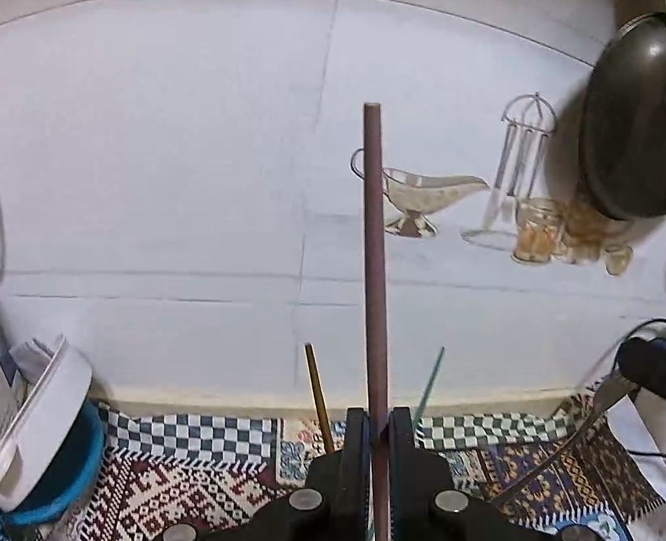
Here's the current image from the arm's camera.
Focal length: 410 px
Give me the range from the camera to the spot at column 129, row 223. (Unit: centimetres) Depth: 34.8 cm.
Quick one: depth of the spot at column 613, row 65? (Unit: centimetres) It's roughly 25.2 cm from the lens.
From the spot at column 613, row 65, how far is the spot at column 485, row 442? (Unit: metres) 0.453 m or so.
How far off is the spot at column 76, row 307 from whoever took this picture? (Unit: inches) Roughly 14.9 in from the viewpoint.
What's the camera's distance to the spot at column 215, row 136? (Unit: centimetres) Maybe 32.5 cm.
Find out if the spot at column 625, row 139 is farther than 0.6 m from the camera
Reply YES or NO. NO.
